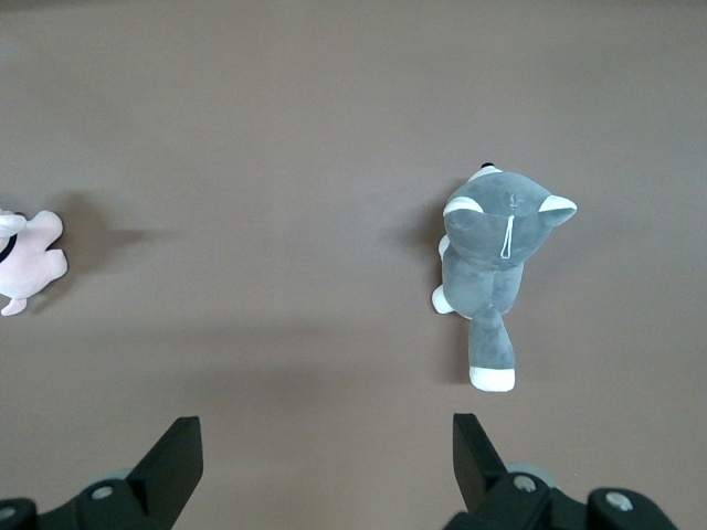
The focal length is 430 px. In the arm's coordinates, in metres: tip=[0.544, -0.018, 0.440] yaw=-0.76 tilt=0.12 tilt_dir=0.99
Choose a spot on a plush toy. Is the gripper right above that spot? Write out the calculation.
Plush toy: at (499, 218)
Where the gripper would land: (352, 308)
Gap right in the picture ≈ 0.159 m
Gap up in the picture ≈ 0.108 m
Picture right, in the arm's axes = (cos(yaw), sin(yaw)) = (cos(-0.76), sin(-0.76)) = (0.725, -0.689)
Picture up, in the arm's axes = (-sin(yaw), cos(yaw)) = (0.689, 0.725)
Move = gap right · picture right + gap up · picture up = 0.159 · (0.725, -0.689) + 0.108 · (0.689, 0.725) = (0.190, -0.031) m
New position = tip + move = (0.544, -0.018) + (0.190, -0.031) = (0.734, -0.049) m
Distance to move = √(0.190² + (-0.031)²) = 0.193 m
Lined up (within 0.02 m)? 0.193 ≥ 0.02, so no
